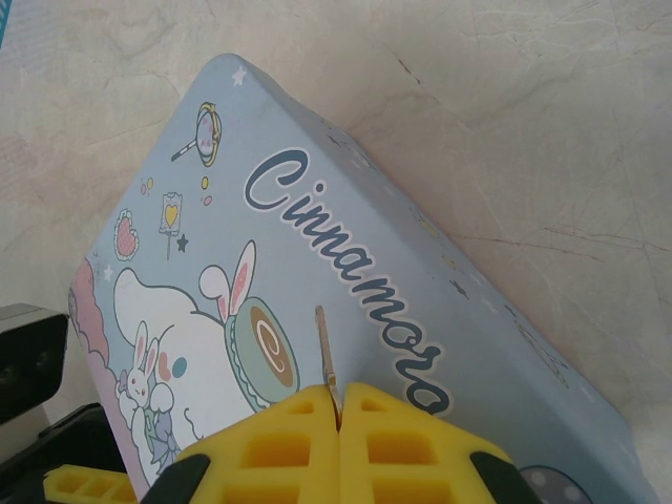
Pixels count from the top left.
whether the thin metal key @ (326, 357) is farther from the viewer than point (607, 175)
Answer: no
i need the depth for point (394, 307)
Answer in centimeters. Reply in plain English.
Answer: Relative to the camera, point (394, 307) sits at a depth of 9.1 cm.
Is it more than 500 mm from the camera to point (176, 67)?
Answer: no
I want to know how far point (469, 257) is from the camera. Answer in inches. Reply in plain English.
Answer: Point (469, 257) is at a depth of 6.3 in.
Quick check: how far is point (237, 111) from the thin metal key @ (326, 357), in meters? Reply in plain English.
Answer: A string stretched from point (237, 111) to the thin metal key @ (326, 357) would measure 0.076 m.
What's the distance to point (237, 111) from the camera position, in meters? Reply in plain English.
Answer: In this image, the depth of point (237, 111) is roughly 0.122 m.
